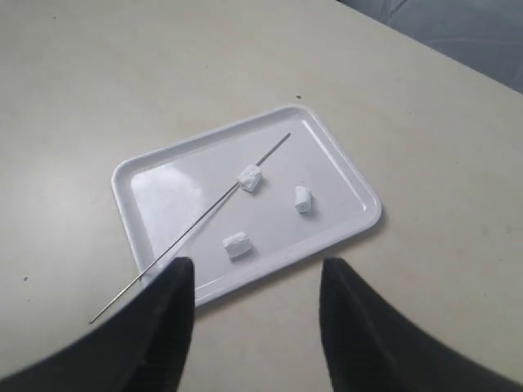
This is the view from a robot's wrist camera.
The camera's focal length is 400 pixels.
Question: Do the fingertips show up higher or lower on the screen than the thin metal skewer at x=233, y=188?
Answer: Lower

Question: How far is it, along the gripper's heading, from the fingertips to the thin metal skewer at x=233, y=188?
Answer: 337 mm

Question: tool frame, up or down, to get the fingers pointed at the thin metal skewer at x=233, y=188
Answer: Down

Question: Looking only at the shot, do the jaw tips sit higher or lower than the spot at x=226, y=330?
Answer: Higher

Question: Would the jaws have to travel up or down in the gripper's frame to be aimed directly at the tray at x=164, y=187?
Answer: Down

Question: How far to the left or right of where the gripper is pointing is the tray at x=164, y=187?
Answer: Left: 108 mm

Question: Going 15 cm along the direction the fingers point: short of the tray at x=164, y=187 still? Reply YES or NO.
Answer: YES

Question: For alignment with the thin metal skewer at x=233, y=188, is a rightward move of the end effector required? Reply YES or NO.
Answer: NO

